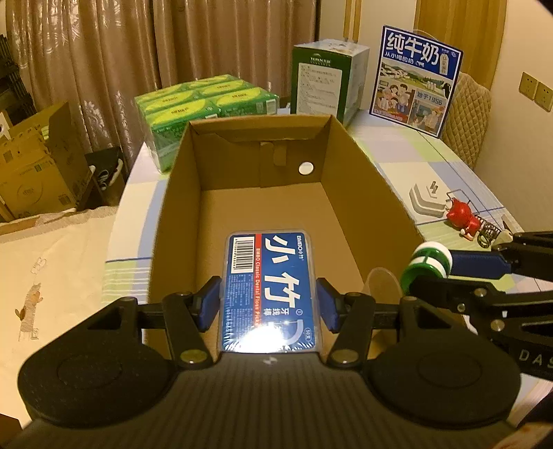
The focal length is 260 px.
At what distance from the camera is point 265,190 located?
0.424 metres

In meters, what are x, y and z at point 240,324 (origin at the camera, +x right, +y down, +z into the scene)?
(-0.015, 0.054, 0.124)

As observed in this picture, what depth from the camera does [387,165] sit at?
1.630 feet

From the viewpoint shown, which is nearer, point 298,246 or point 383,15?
point 298,246

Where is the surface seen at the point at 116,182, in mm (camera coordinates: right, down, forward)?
(-885, -213, 1294)

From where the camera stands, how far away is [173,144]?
423 mm

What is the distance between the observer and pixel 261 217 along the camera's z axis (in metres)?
0.381

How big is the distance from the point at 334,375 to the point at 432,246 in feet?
0.432

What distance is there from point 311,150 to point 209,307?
32.4 centimetres

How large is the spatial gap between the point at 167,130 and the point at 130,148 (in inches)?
50.70

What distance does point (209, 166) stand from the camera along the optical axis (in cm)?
38.9

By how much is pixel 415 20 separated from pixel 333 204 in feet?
2.197

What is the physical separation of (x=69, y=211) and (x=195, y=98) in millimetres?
776

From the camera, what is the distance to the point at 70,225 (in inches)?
28.40

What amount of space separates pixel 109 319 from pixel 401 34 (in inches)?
30.09

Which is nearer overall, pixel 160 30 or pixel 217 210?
pixel 217 210

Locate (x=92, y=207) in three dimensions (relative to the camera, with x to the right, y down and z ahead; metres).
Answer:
(-0.859, -0.057, 1.035)

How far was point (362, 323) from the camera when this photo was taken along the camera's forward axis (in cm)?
7.9

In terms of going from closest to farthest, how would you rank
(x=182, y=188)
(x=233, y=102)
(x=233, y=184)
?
(x=182, y=188) → (x=233, y=184) → (x=233, y=102)

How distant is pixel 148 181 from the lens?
1.446ft

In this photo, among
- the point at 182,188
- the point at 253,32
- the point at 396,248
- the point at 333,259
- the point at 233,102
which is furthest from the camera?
the point at 253,32

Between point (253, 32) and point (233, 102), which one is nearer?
point (233, 102)

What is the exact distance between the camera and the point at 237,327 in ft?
0.401
